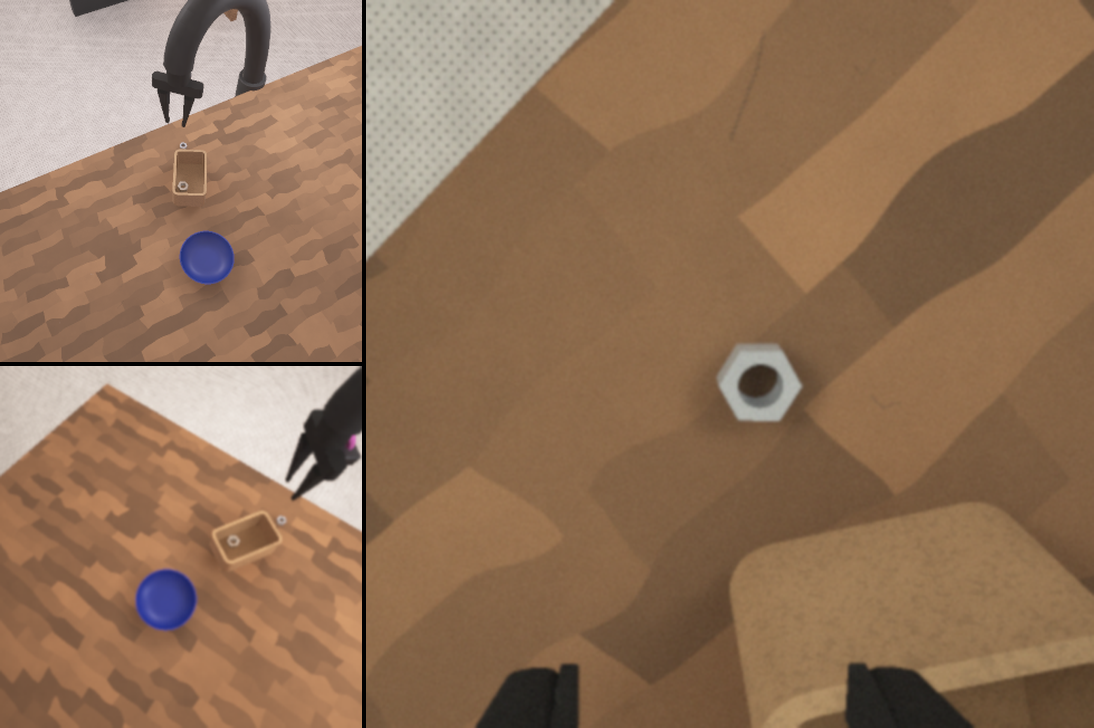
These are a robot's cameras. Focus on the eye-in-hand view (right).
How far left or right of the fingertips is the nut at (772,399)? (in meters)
right: 0.03 metres
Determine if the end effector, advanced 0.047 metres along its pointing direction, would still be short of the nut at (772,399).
yep
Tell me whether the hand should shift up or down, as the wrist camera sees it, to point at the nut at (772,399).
up
